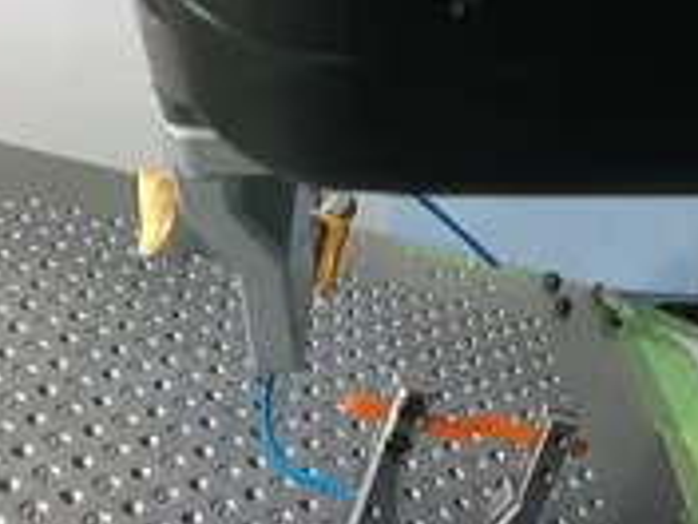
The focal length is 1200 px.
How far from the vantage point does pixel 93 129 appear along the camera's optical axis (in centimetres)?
111.1

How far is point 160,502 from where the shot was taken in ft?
1.380

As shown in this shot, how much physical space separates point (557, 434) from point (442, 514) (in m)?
0.268

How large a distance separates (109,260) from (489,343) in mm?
186

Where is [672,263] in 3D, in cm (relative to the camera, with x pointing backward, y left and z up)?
(-71.7, -19.5, -0.1)

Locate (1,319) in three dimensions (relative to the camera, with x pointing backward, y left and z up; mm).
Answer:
(-495, 139, -23)

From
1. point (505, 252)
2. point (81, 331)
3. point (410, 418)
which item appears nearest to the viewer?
point (410, 418)

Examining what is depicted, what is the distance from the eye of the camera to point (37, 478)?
1.361ft

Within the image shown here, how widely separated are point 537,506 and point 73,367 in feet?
1.018

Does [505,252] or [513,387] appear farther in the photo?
[505,252]

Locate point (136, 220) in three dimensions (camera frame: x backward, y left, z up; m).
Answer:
(-0.611, 0.106, 0.021)

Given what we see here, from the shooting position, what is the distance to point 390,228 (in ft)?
2.300

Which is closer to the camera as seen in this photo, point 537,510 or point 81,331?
point 537,510

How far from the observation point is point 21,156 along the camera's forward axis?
64.4 centimetres

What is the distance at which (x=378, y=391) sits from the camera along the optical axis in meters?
0.521

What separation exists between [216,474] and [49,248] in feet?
0.567

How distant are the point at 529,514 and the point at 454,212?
553mm

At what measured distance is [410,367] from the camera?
21.56 inches

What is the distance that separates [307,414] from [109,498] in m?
0.105

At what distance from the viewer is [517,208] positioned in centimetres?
75.3

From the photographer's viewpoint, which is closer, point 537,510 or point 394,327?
point 537,510

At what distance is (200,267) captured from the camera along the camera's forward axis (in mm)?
584

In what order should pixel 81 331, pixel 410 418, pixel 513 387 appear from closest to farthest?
1. pixel 410 418
2. pixel 81 331
3. pixel 513 387
